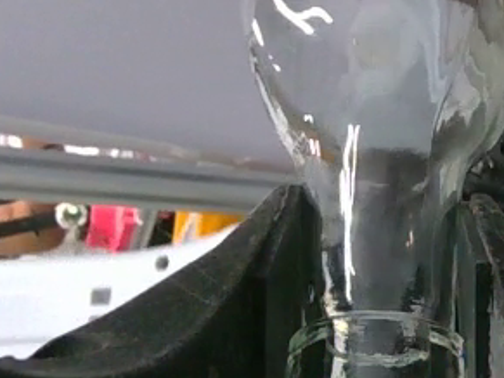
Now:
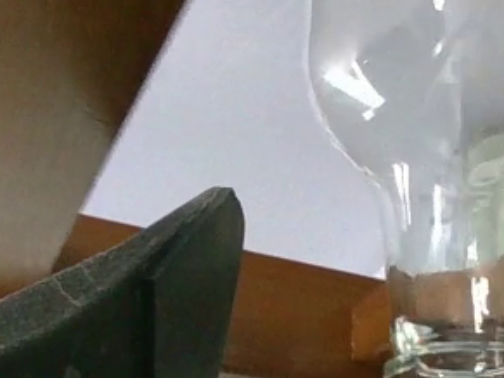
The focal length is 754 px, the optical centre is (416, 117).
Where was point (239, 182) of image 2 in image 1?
out of view
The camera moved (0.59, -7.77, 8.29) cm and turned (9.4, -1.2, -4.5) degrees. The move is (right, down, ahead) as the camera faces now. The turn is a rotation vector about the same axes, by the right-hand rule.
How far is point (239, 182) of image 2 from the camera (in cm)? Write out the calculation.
Match in image 1: out of view, so can't triangulate
Depth by eye ~ 46.2 cm
